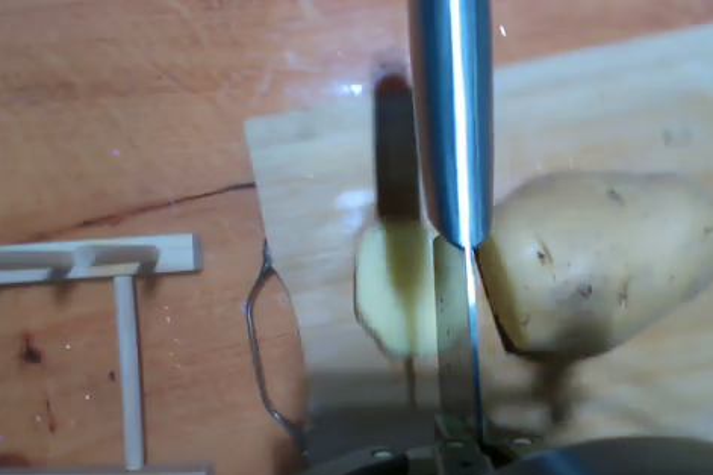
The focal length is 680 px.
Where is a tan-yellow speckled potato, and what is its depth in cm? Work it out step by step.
Pixel: (604, 250)
Opposite edges: (604, 173), (604, 350)
Span in the image = 350 - 173 = 177 px
Physical span ≈ 8.0 cm
Distance from the camera = focal length × physical span / span in the image = 680 × 8.0 / 177 = 30.7 cm
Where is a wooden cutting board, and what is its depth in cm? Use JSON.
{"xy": [692, 100], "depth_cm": 35.2}
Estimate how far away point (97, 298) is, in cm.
37.0
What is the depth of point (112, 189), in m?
0.369
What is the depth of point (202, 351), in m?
0.370
